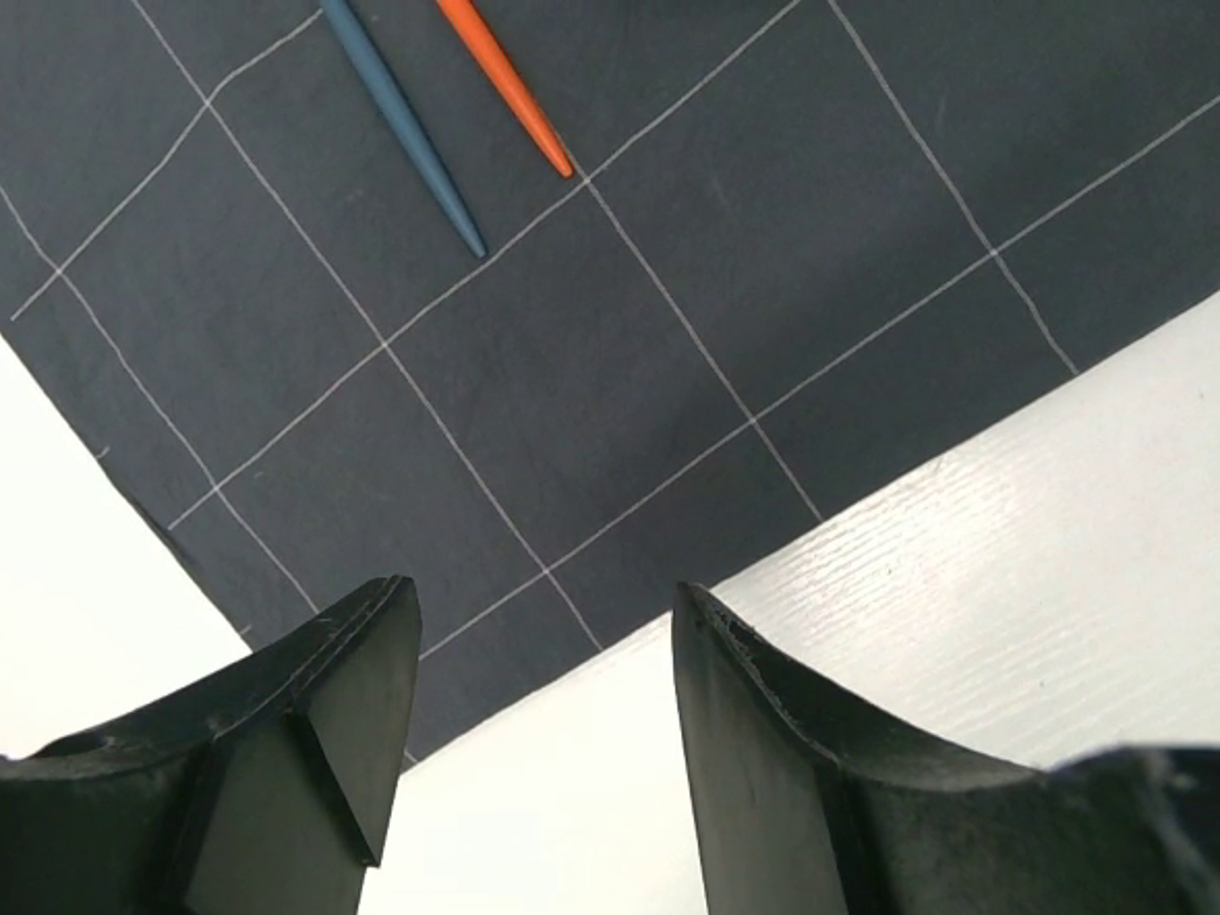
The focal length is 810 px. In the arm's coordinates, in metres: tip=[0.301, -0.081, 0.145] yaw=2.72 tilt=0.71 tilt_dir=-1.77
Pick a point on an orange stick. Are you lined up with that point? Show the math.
Orange stick: pixel (527, 114)
Going straight down, the gripper lands at: (629, 478)
Error right in the image ≈ -0.035 m
Error up in the image ≈ 0.116 m
Image right, in the arm's axes = (cos(yaw), sin(yaw)) = (cos(2.72), sin(2.72)) = (-0.912, 0.409)
Image up, in the arm's axes = (-sin(yaw), cos(yaw)) = (-0.409, -0.912)
Move = error right × image right + error up × image up = -0.035 × (-0.912, 0.409) + 0.116 × (-0.409, -0.912) = (-0.016, -0.120) m
New position = tip + move = (0.301, -0.081) + (-0.016, -0.120) = (0.285, -0.201) m
Distance to move = √((-0.016)² + (-0.120)²) = 0.121 m
Lined up (within 0.02 m)? 0.121 ≥ 0.02, so no
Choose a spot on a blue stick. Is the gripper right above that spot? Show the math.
Blue stick: pixel (371, 67)
Going straight down, the gripper lands at: (629, 478)
Error right in the image ≈ -0.087 m
Error up in the image ≈ 0.132 m
Image right, in the arm's axes = (cos(yaw), sin(yaw)) = (cos(2.72), sin(2.72)) = (-0.912, 0.409)
Image up, in the arm's axes = (-sin(yaw), cos(yaw)) = (-0.409, -0.912)
Move = error right × image right + error up × image up = -0.087 × (-0.912, 0.409) + 0.132 × (-0.409, -0.912) = (0.025, -0.156) m
New position = tip + move = (0.301, -0.081) + (0.025, -0.156) = (0.326, -0.237) m
Distance to move = √(0.025² + (-0.156)²) = 0.158 m
Lined up (within 0.02 m)? 0.158 ≥ 0.02, so no
